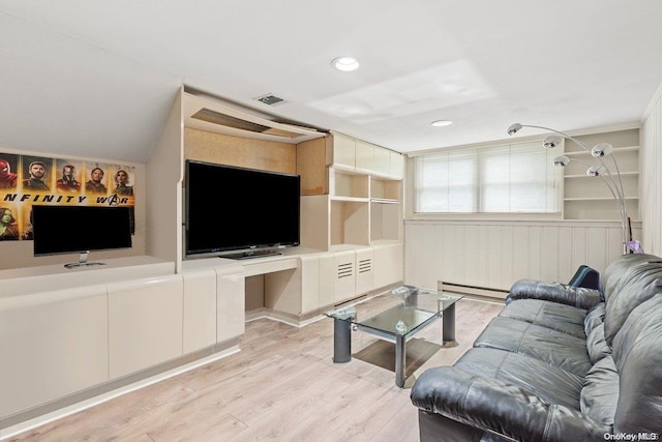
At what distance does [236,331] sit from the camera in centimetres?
279

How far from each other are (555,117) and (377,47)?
7.89 ft

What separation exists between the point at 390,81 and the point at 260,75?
3.13 ft

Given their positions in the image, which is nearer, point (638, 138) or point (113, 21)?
point (113, 21)

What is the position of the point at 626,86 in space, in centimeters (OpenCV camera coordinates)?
(227, -103, 253)

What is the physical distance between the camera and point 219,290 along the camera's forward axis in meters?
2.69

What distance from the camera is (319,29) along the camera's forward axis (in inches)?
70.1

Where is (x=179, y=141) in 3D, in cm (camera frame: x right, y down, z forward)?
(-115, -60, 249)

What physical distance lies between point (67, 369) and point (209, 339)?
896 mm

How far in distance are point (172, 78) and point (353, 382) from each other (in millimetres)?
2516

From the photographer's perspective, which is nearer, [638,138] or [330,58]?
[330,58]

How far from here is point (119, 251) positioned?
269 centimetres

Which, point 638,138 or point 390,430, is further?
point 638,138

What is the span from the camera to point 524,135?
401 cm

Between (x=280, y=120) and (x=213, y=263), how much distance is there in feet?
5.33

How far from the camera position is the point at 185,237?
2.78 m

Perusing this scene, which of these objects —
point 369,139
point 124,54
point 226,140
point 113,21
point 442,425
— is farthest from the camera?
point 369,139

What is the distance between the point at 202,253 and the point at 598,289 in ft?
11.2

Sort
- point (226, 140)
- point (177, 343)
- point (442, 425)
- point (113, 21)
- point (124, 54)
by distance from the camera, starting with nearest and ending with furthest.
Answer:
1. point (442, 425)
2. point (113, 21)
3. point (124, 54)
4. point (177, 343)
5. point (226, 140)

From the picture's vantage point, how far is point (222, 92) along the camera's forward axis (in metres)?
2.67

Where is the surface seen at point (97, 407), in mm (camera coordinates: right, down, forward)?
(-1446, 1154, 2041)

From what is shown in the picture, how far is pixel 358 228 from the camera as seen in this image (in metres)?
4.66

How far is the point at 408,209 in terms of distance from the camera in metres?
5.25
